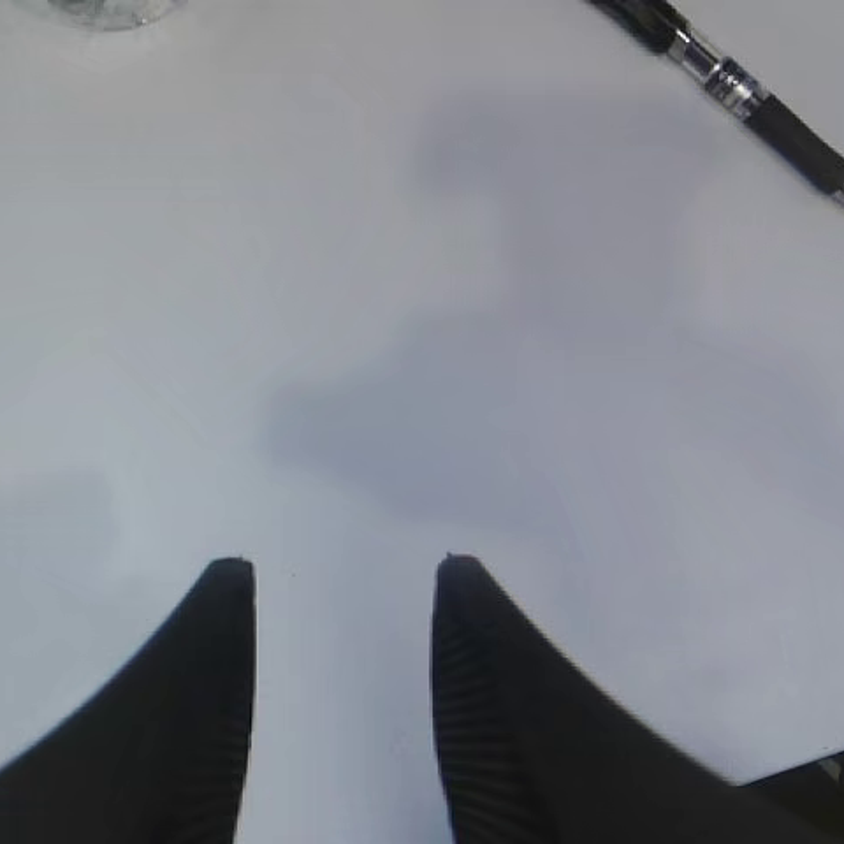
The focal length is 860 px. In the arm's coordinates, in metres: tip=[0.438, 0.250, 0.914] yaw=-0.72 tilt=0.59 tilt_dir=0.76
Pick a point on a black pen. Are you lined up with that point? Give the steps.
Black pen: at (783, 132)
Where the gripper would land: (309, 604)
Gap right in the image ≈ 0.155 m
Gap up in the image ≈ 0.153 m
Image right, in the arm's axes = (cos(yaw), sin(yaw)) = (cos(-0.72), sin(-0.72)) = (0.752, -0.659)
Image up, in the arm's axes = (-sin(yaw), cos(yaw)) = (0.659, 0.752)
Move = gap right × image right + gap up × image up = 0.155 × (0.752, -0.659) + 0.153 × (0.659, 0.752) = (0.217, 0.013) m
New position = tip + move = (0.438, 0.250) + (0.217, 0.013) = (0.655, 0.263) m
Distance to move = √(0.217² + 0.013²) = 0.217 m
Lined up (within 0.02 m)? 0.217 ≥ 0.02, so no
